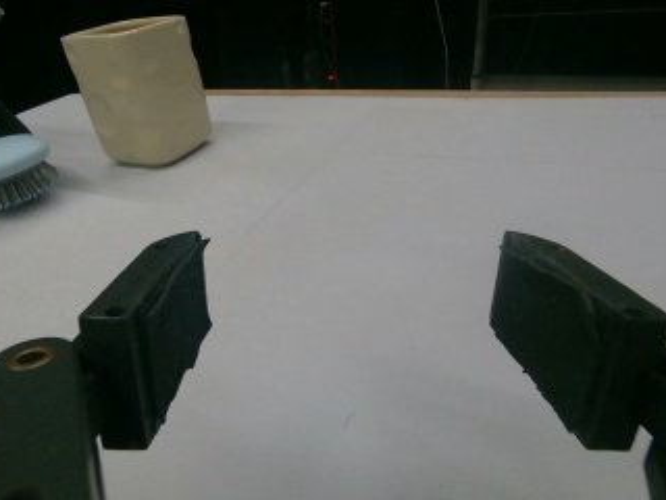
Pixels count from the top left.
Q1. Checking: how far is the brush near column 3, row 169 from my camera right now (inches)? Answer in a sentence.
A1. Looking through the camera, the brush near column 3, row 169 is about 12.2 in away.

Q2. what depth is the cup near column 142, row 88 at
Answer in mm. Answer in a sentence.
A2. In camera coordinates, the cup near column 142, row 88 has a depth of 340 mm.

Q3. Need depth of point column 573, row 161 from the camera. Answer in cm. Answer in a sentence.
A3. The range from the camera to point column 573, row 161 is 31.4 cm.

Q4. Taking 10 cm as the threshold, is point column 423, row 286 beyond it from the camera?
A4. yes

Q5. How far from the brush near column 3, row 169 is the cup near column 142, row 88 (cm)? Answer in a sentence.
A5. The distance from the cup near column 142, row 88 to the brush near column 3, row 169 is 11.5 cm.

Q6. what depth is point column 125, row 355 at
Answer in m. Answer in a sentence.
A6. The depth of point column 125, row 355 is 0.066 m.

